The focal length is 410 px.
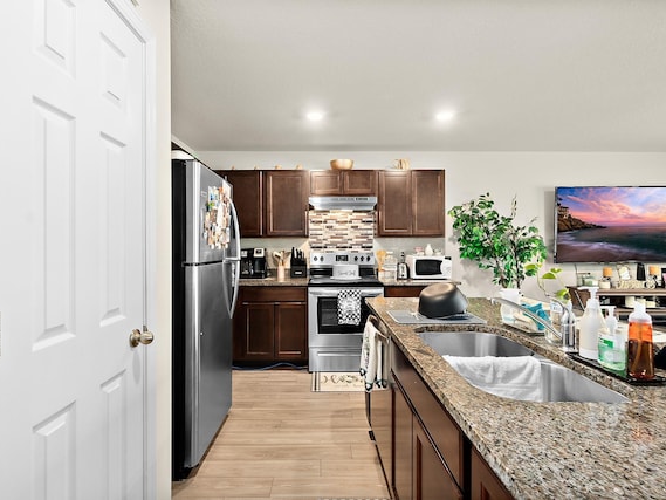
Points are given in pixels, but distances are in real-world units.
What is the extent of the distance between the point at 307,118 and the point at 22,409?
3.32m

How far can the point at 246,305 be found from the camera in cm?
431

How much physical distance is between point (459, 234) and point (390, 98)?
231 cm

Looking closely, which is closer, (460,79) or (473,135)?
(460,79)

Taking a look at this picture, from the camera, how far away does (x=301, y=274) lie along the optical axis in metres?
4.70

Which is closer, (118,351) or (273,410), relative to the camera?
(118,351)

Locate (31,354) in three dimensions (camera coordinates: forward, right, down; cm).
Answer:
(98, -73, 25)

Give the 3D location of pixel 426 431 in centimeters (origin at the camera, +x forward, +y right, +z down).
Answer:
(132, 30, 58)

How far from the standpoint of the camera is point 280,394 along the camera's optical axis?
3574 millimetres

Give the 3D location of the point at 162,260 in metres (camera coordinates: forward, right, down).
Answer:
(1.83, -0.77, 0.05)

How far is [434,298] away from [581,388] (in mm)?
900

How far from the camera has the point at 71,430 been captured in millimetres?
1157

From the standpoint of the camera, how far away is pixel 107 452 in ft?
4.40

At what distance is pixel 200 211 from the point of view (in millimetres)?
2297

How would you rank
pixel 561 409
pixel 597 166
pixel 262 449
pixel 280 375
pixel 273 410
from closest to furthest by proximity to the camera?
pixel 561 409 → pixel 262 449 → pixel 273 410 → pixel 280 375 → pixel 597 166

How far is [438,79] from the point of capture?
9.73 feet

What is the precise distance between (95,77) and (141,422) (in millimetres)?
1255

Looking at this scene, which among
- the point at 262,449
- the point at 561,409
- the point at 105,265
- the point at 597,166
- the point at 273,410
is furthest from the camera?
the point at 597,166

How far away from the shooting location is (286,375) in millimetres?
4109

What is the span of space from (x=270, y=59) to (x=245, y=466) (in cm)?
252

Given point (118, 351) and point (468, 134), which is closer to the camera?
point (118, 351)

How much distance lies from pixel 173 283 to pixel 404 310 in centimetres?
133

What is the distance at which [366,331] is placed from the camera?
2.44 m
